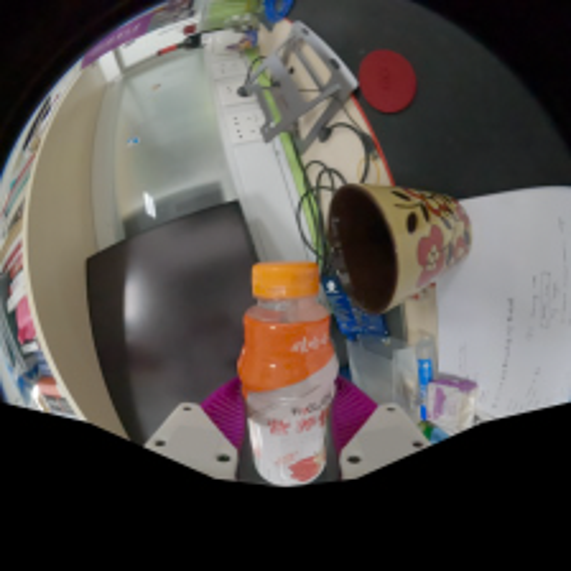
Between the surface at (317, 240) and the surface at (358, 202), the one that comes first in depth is the surface at (358, 202).
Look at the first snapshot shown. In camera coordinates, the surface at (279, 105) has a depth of 295mm.
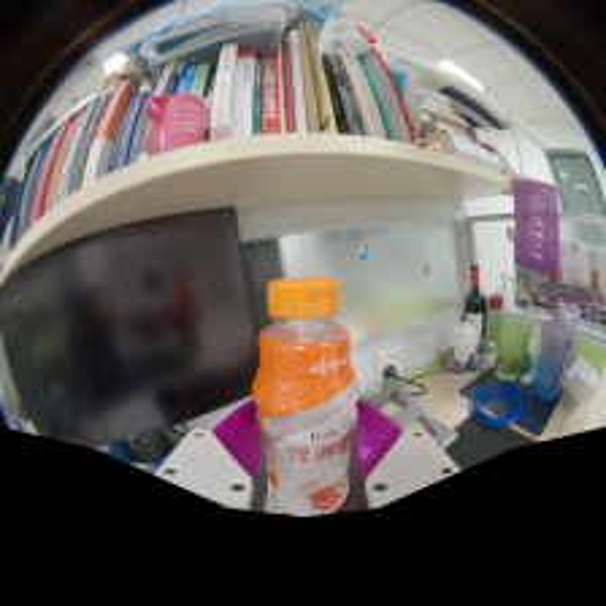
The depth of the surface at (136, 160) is 191mm.
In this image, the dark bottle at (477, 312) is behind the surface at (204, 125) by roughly 364mm.
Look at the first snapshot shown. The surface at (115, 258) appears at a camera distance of 294mm.
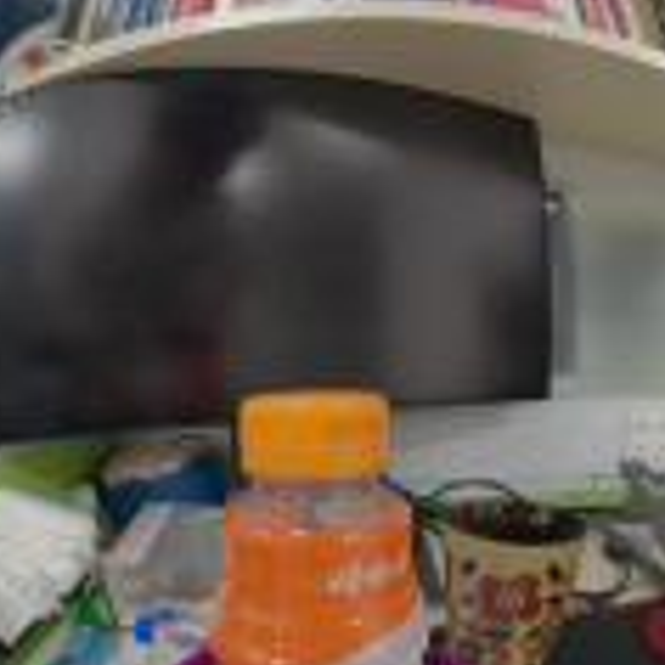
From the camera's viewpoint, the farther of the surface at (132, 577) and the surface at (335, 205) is the surface at (335, 205).
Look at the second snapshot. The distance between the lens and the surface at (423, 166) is 243mm.
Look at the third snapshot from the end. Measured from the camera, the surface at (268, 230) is 416mm away.
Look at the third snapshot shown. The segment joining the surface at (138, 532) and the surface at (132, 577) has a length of 57mm.
